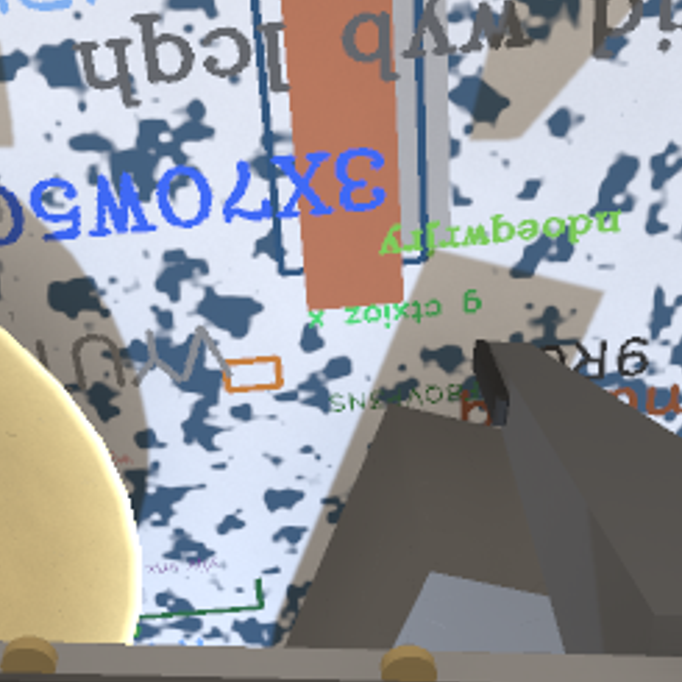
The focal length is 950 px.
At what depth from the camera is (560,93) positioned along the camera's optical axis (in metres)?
0.168

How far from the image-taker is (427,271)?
0.186 metres

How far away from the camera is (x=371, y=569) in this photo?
19.3cm

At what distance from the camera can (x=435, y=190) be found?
6.93 inches

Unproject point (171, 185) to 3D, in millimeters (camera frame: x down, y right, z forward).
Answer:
(-28, -31, 170)

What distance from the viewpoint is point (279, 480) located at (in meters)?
0.211

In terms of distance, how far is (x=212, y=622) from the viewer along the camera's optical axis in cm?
23.3

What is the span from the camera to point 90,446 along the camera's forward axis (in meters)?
0.177

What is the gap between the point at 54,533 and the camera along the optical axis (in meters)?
0.197

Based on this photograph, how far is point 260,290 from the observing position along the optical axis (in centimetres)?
18.4
